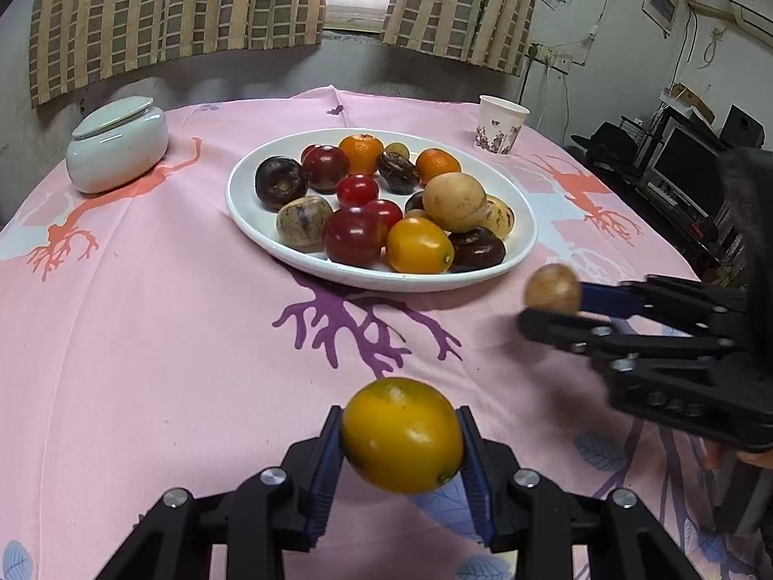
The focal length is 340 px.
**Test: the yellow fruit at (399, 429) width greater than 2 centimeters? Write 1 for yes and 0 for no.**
1

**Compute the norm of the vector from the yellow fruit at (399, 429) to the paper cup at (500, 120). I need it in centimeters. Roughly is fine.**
~44 centimeters

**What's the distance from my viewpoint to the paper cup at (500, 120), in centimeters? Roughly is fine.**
~37 centimeters

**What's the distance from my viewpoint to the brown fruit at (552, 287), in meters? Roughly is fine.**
~0.16 meters

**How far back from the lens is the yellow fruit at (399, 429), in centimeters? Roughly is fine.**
~9 centimeters

